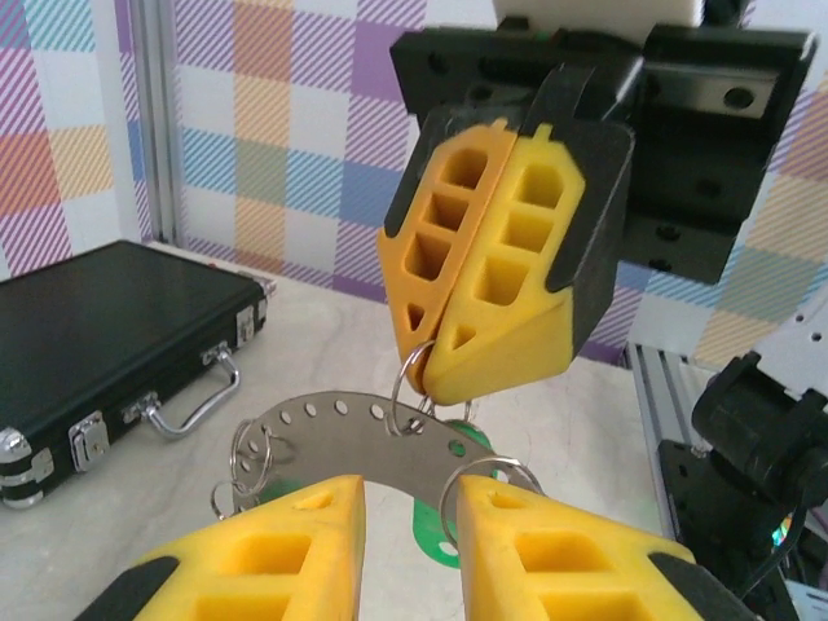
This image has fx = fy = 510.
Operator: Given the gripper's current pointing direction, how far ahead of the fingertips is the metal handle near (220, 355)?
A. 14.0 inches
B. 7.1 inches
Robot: A.
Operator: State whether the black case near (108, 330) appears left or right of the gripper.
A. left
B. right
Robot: A.
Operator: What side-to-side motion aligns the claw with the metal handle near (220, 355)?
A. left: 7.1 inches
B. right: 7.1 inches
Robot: A.
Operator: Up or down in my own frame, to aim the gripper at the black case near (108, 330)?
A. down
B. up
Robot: A.
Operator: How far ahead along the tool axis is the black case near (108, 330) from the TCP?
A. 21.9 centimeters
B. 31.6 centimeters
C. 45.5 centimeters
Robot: B.
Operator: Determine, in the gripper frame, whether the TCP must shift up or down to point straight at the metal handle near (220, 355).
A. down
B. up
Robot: A.
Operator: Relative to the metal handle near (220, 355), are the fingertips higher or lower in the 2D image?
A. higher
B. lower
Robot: B.
